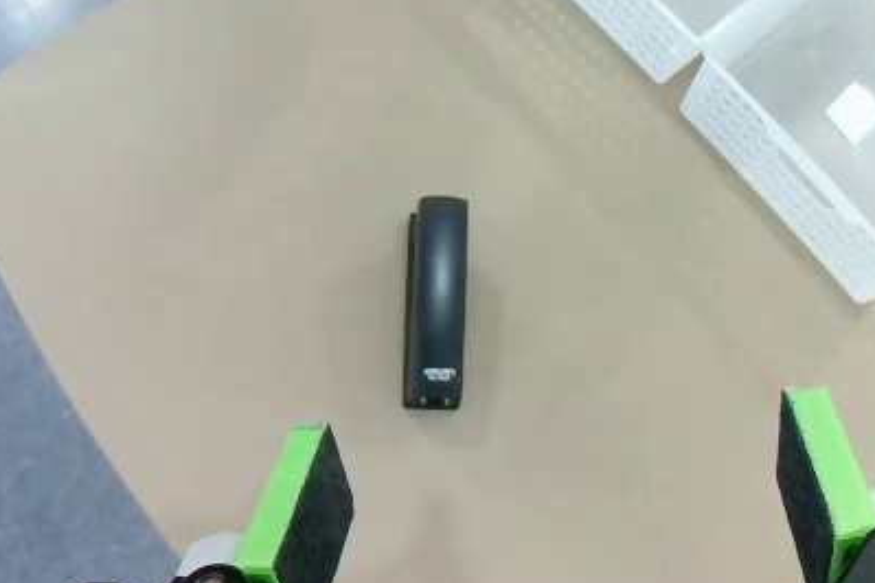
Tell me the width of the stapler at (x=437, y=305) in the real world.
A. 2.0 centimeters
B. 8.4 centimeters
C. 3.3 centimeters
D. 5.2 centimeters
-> C.
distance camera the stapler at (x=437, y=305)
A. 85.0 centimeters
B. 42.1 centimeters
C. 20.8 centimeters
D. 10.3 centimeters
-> B.
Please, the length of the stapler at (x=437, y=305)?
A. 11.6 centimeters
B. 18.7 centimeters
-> A.
